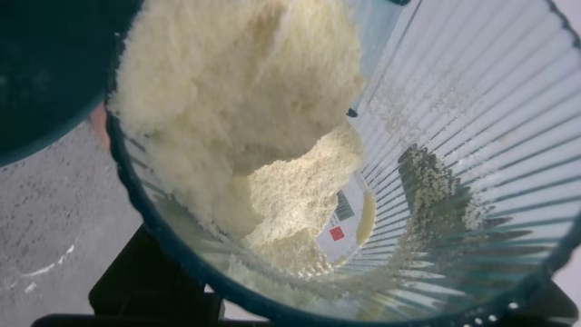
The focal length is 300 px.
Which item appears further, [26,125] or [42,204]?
[42,204]

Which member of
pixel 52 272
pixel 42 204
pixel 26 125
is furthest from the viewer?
pixel 52 272

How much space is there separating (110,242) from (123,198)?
7.4 centimetres

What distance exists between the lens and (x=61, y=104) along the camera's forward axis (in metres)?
0.12

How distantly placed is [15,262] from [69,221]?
0.06m

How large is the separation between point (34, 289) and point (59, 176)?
0.13m

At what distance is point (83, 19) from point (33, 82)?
35mm

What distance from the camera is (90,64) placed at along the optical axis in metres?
0.13

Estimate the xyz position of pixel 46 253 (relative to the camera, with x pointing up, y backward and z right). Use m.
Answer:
(-0.086, -0.287, -0.238)

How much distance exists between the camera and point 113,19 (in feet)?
0.42

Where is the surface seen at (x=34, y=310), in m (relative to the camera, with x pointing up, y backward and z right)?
(-0.152, -0.309, -0.269)

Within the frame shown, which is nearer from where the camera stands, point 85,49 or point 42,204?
point 85,49

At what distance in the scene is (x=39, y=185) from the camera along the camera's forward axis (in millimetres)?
238

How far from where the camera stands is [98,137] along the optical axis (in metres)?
0.29

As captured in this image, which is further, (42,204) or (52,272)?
(52,272)

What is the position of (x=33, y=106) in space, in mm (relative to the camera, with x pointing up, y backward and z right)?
(24, -114, -100)

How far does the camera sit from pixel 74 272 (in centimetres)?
35.7

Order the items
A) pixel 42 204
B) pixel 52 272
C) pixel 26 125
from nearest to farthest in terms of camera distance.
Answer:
pixel 26 125, pixel 42 204, pixel 52 272

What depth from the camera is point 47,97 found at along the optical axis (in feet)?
0.39

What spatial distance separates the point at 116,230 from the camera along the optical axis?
41.9cm

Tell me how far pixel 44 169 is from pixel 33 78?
0.15m

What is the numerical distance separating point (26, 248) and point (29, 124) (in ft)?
0.71

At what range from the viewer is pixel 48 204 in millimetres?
257
